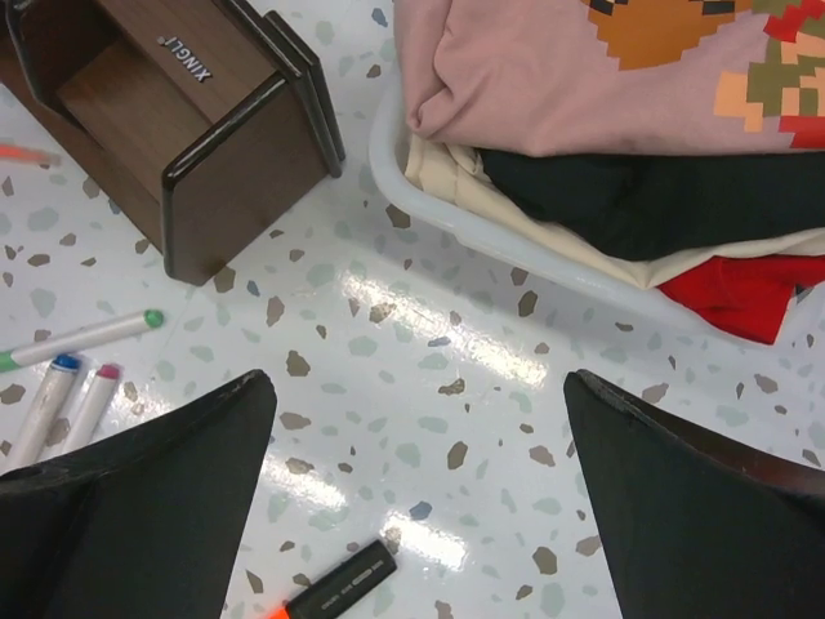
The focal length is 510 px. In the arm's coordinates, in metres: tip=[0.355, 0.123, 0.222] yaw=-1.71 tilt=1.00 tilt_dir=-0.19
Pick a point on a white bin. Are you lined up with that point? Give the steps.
White bin: at (516, 245)
Spot straight below the gripper: (395, 378)
Gap right in the picture ≈ 0.058 m
Gap up in the picture ≈ 0.068 m
Picture right, in the arm's axes = (cos(yaw), sin(yaw)) = (cos(-1.71), sin(-1.71)) = (-0.139, -0.990)
Picture up, in the arm's axes = (-sin(yaw), cos(yaw)) = (0.990, -0.139)
Move = gap right × picture right + gap up × picture up = 0.058 × (-0.139, -0.990) + 0.068 × (0.990, -0.139) = (0.059, -0.067) m
Target = tip + move = (0.355, 0.123) + (0.059, -0.067) = (0.414, 0.056) m
Length of the move = √(0.059² + (-0.067)²) = 0.089 m
Lined up (within 0.02 m)? 0.089 ≥ 0.02, so no
